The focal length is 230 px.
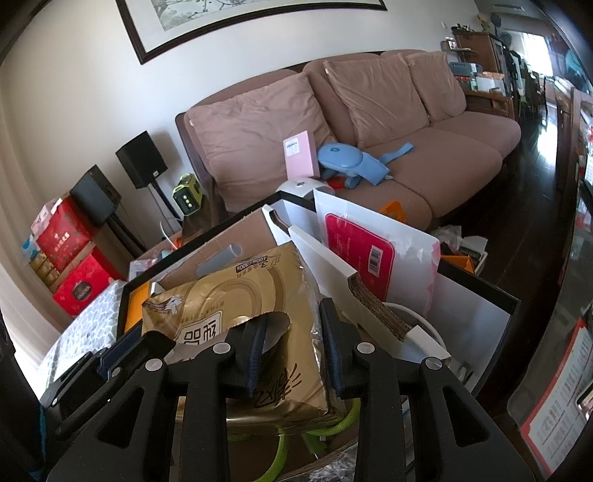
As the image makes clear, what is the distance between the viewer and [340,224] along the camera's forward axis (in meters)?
0.226

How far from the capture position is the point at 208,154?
0.804 m

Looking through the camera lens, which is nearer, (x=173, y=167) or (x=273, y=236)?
(x=273, y=236)

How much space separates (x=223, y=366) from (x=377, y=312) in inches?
3.54

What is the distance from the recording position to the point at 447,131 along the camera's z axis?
33.44 inches

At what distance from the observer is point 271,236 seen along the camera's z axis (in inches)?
11.56

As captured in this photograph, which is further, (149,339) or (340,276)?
(340,276)

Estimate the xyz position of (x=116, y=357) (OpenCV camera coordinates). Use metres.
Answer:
(-0.114, 0.072, 0.104)

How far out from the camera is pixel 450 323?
0.149m

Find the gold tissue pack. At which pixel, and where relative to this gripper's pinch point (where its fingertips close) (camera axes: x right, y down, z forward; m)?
(272, 290), offset (-0.010, -0.015, -0.020)

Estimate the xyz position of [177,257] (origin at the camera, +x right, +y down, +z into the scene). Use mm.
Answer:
(-156, 15, 289)

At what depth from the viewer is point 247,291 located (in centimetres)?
11.3

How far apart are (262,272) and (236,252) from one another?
175 mm

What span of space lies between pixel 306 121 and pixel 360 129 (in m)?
0.281

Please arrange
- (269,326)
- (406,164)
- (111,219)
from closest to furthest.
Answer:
(269,326), (406,164), (111,219)

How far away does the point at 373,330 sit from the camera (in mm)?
130

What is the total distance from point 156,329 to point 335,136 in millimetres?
1043

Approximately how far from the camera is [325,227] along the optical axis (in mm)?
254
